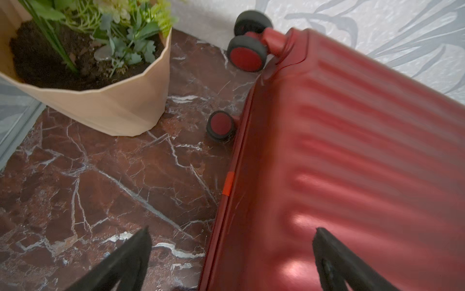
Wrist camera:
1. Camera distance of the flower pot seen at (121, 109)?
210 mm
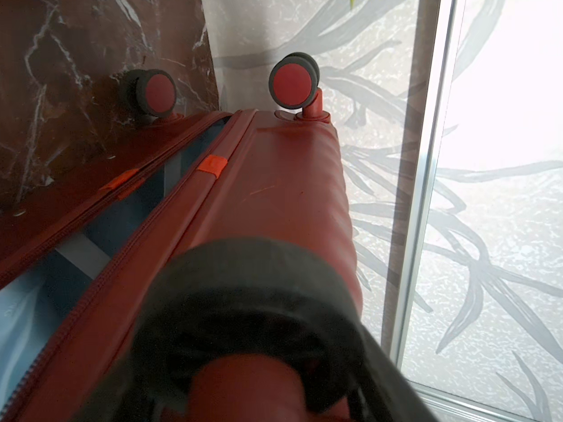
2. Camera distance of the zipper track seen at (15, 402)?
101 mm
